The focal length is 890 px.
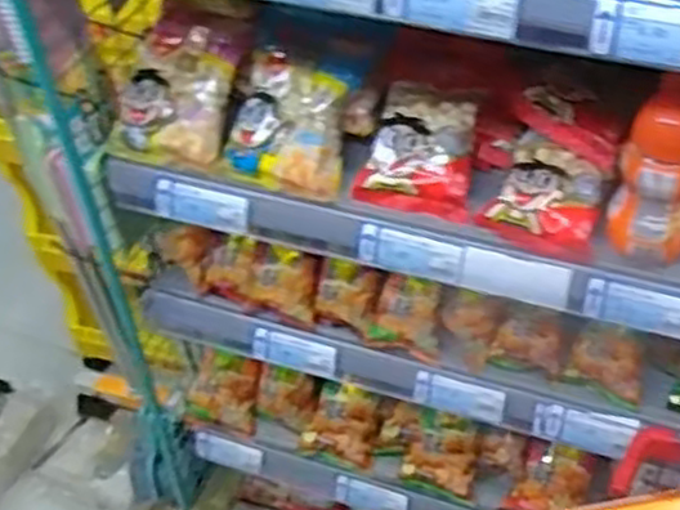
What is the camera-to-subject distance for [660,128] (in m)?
0.638

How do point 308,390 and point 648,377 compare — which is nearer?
point 648,377

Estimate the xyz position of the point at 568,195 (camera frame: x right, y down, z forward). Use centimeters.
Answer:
(19.2, -5.0, 72.9)

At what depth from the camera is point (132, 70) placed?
89.3 cm

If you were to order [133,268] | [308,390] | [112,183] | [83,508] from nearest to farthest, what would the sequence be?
[112,183] → [133,268] → [308,390] → [83,508]

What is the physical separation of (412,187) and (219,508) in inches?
40.39

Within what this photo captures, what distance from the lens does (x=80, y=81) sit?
0.840 meters

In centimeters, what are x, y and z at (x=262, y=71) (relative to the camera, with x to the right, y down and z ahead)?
(-7.0, -17.0, 83.0)

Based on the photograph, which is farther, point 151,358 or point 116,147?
point 151,358

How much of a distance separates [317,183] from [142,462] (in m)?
0.653

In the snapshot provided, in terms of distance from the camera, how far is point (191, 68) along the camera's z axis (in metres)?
0.857

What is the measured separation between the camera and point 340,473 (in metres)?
1.163

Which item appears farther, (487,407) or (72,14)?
(487,407)

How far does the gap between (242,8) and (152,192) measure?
0.194 m

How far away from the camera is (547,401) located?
882mm

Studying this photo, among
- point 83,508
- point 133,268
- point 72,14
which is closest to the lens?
point 72,14

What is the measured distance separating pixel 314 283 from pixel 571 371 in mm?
279

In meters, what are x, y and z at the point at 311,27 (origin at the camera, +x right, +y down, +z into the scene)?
(-0.026, -0.215, 0.843)

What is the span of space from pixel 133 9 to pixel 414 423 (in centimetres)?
59.6

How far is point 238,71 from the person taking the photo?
0.846m

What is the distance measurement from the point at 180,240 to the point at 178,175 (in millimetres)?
154

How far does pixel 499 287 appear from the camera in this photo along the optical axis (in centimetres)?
76.3

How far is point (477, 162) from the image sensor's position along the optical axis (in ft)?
2.641
